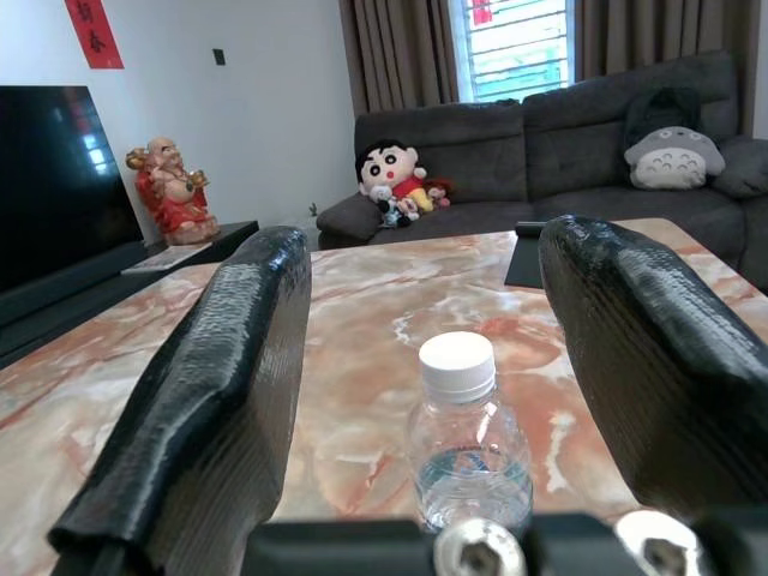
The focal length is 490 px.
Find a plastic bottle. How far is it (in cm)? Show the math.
Position in the image: (468, 450)
Edges: (408, 438), (519, 431)
Apparent span = sqrt((519 - 408)^2 + (438 - 431)^2) = 111 px
Real span ≈ 4.9 cm
Depth = focal length * real span / apparent span = 490 * 4.9 / 111 = 21.6 cm
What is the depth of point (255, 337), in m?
0.06
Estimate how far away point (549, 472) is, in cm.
30.3
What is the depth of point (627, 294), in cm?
6.6
